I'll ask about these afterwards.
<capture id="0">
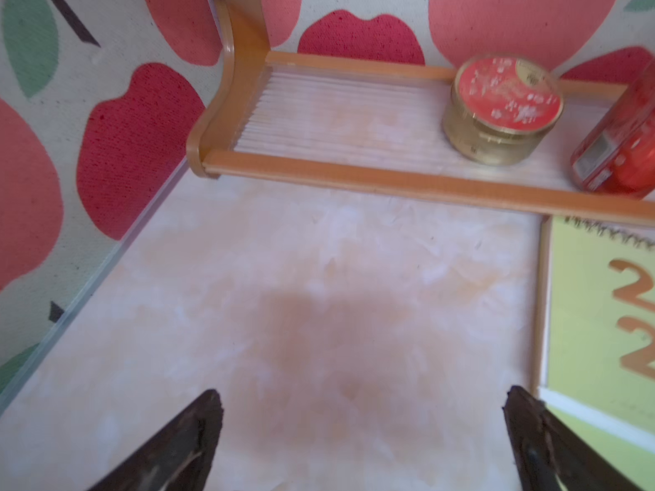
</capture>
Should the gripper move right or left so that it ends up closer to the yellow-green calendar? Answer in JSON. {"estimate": "right"}
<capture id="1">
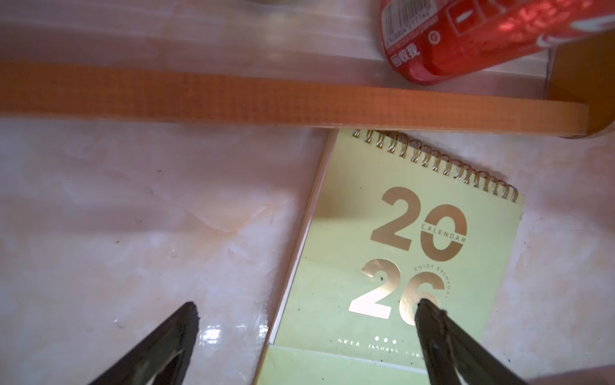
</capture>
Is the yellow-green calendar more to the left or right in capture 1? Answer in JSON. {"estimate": "right"}
